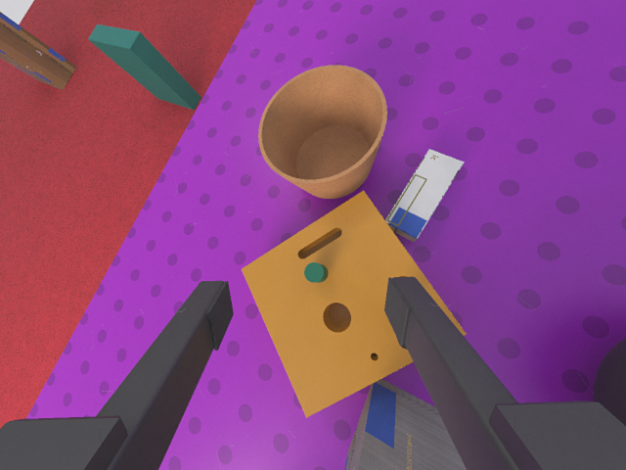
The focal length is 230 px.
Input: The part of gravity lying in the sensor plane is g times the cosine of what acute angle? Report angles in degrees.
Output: 71°
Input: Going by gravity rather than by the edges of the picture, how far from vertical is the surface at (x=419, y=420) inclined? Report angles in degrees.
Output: 19°
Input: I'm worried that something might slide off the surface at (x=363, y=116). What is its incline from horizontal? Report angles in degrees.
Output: 79°
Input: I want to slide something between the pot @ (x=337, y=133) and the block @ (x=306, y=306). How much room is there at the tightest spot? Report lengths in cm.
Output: 1.1 centimetres
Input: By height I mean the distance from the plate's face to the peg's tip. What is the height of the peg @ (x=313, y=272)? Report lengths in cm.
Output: 1.8 centimetres
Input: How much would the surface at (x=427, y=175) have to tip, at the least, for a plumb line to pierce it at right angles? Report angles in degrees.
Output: 0°
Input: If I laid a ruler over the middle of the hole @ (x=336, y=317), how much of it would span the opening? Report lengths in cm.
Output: 2.3 centimetres
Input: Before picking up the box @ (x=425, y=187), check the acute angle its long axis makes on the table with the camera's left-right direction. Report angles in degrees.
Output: 57°
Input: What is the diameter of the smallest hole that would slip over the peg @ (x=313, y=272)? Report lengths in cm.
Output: 1.6 centimetres
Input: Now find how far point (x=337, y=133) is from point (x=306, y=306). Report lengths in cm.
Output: 18.3 centimetres
